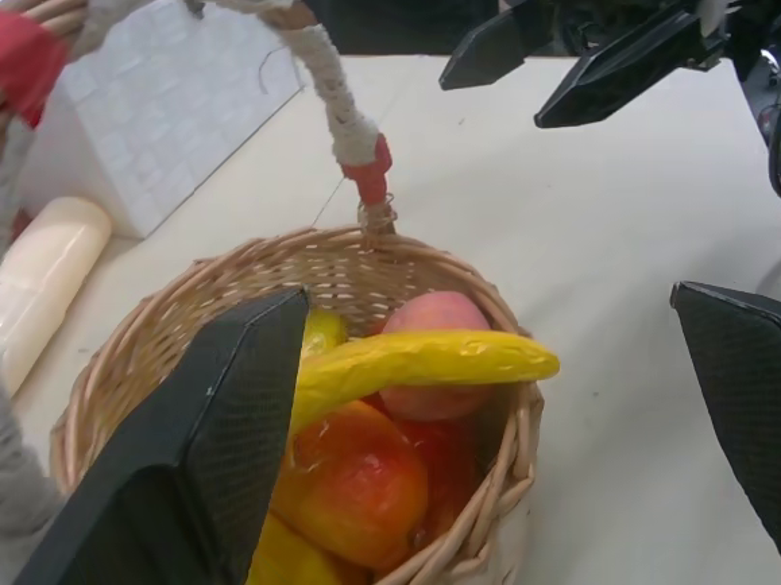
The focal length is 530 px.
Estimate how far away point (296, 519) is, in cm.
20.1
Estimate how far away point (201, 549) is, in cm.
6.1
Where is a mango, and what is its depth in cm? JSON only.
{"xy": [352, 484], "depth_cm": 19.6}
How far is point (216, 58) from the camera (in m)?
0.56
